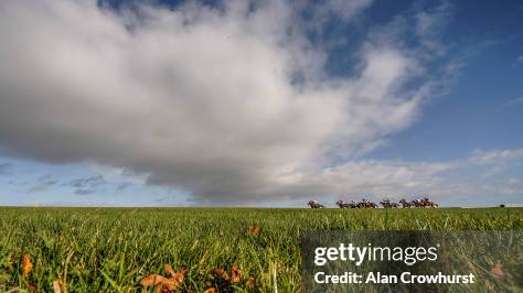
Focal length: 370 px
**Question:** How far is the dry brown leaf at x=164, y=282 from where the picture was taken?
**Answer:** 700 mm

